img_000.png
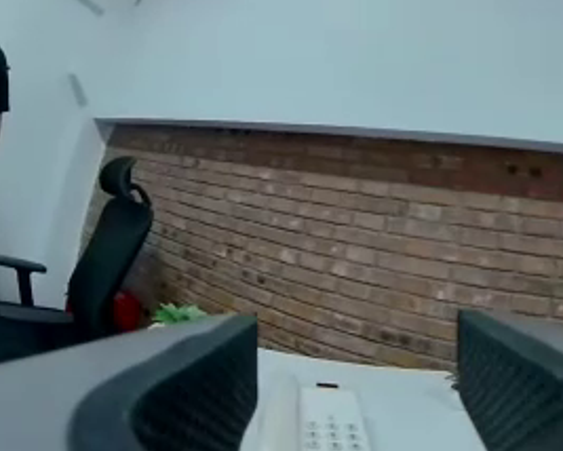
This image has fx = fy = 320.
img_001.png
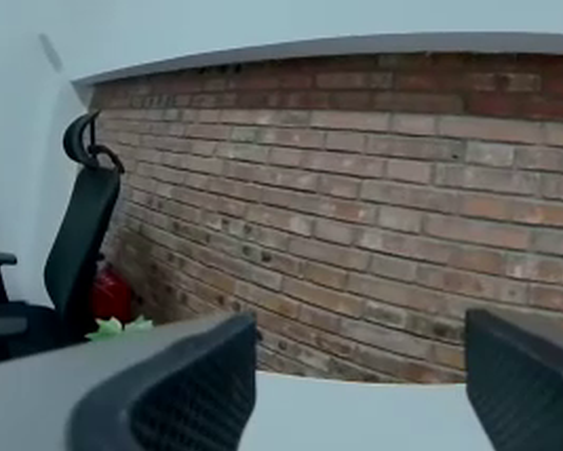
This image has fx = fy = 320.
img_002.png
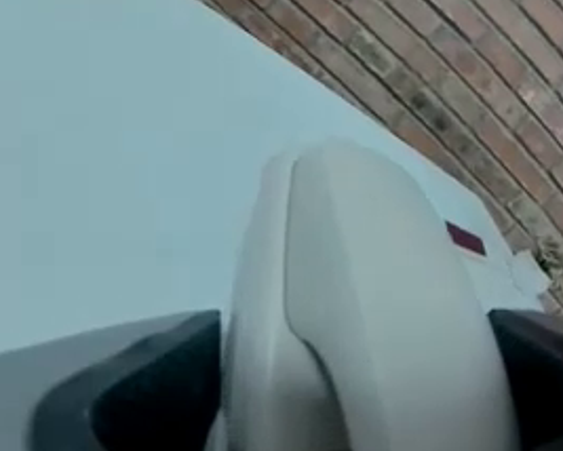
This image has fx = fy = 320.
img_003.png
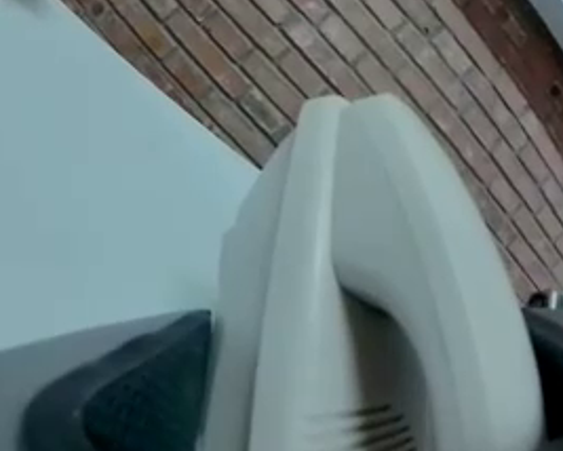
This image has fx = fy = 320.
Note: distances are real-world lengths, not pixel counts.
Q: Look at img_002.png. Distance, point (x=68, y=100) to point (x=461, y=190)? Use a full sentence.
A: The distance separating point (x=68, y=100) and point (x=461, y=190) is roughly 50.8 cm.
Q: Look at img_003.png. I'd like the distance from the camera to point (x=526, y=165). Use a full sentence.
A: Point (x=526, y=165) is at a depth of 61.9 cm.
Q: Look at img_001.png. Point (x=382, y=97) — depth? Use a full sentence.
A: Measured from the camera, point (x=382, y=97) is 70.7 cm away.
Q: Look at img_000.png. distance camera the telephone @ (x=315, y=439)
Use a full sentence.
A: The range from the camera to the telephone @ (x=315, y=439) is 41.8 cm.
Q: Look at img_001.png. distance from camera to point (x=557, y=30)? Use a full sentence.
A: Seen from the camera, point (x=557, y=30) lies at a depth of 36.0 cm.
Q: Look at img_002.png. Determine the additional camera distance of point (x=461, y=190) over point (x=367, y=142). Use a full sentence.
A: Compared with point (x=367, y=142), point (x=461, y=190) is farther from the lens by 11.0 cm.
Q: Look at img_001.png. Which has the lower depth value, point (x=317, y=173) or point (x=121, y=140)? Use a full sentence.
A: Of point (x=121, y=140) and point (x=317, y=173), the one nearer the lens is point (x=317, y=173).
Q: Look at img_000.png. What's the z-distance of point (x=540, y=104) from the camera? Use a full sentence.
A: The estimated depth of point (x=540, y=104) from the camera is 63.8 cm.
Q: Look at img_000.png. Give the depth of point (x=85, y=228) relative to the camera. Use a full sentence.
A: In camera coordinates, point (x=85, y=228) has a depth of 202.8 cm.
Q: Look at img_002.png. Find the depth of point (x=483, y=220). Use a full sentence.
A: The camera is separated from point (x=483, y=220) by 43.0 cm.
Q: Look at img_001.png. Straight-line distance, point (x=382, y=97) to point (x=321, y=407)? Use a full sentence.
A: The straight-line distance between point (x=382, y=97) and point (x=321, y=407) is 66.4 cm.
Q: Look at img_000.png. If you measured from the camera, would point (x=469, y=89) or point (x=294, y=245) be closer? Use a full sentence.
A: Measured from the camera, the closer of point (x=469, y=89) and point (x=294, y=245) is point (x=469, y=89).
